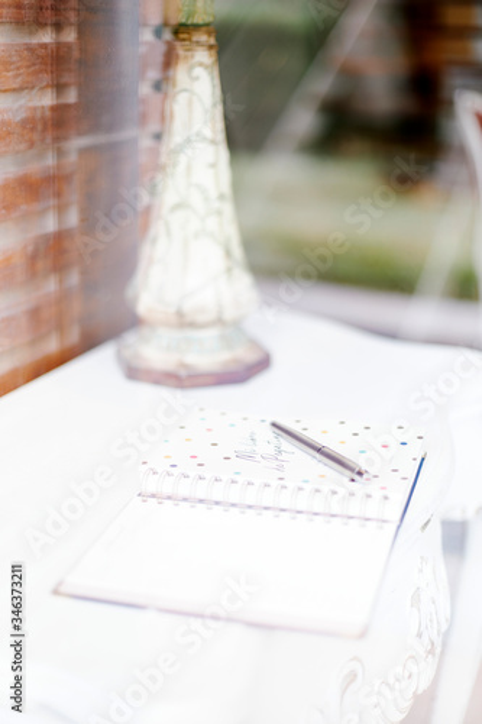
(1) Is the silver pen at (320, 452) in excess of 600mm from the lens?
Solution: yes
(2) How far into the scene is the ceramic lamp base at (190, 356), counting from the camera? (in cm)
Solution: around 122.4cm
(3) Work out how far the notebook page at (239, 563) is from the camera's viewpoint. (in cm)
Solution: around 88.1cm
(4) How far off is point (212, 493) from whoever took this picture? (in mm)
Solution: around 950mm
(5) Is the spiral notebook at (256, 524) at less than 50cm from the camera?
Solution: no
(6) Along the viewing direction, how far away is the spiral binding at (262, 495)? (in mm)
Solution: around 949mm
